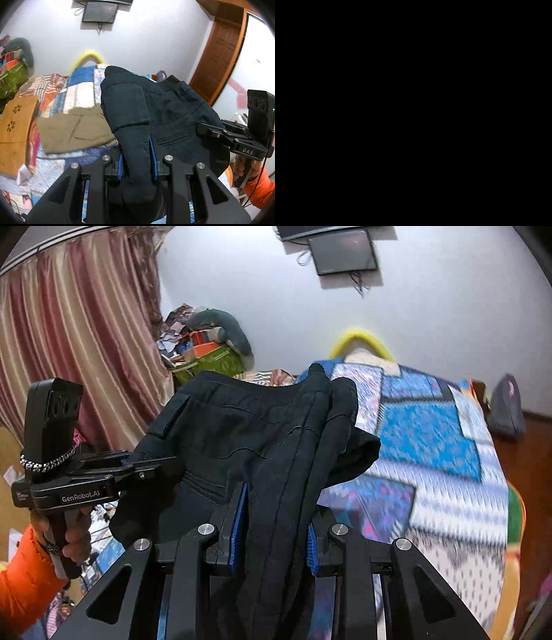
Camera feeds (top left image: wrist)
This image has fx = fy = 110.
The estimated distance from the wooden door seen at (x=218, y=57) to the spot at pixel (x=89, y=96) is 229.5cm.
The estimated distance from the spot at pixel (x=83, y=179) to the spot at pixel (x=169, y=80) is 21.5cm.
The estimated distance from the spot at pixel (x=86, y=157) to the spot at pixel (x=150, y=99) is 27.9cm.
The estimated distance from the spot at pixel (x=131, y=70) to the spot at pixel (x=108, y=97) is 161.9cm.
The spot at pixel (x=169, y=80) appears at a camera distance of 20.8cm.
